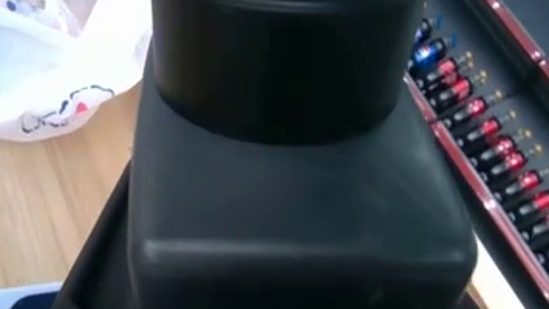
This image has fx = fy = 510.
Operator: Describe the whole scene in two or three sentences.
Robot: A large, smooth black object with a rounded upper part and a boxy lower part fills the middle of the view. On the right, a row of small dark bottles with red and blue labels sits along a dark rack with reddish edges. At the upper left, a white plastic bag with printed markings lies on a light wood surface.
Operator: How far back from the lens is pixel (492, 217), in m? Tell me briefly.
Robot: Maybe 1.88 meters.
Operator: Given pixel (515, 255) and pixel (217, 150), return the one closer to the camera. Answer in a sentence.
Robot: The closer one is pixel (217, 150).
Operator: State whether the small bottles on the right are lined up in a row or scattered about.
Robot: Lined up in a row
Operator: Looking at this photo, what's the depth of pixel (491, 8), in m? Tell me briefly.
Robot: Depth: 2.01 meters.
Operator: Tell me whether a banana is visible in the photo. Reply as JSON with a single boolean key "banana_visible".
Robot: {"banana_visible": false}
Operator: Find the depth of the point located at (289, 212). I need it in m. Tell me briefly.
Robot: 0.05 meters or so.
